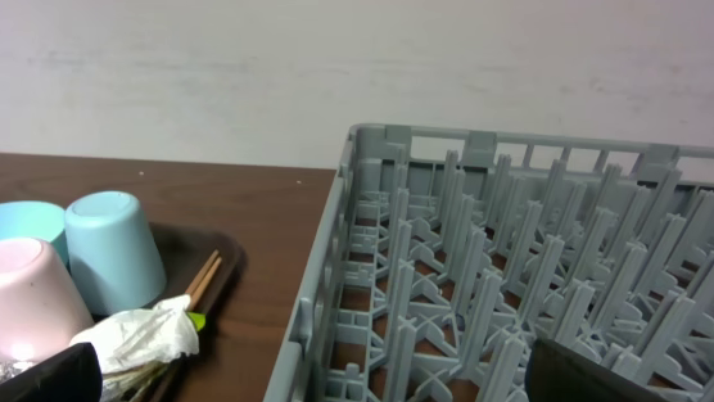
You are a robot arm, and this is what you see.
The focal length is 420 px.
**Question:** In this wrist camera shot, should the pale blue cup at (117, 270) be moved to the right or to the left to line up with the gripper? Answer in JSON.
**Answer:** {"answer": "right"}

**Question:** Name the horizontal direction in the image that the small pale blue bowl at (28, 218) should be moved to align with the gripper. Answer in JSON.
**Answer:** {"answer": "right"}

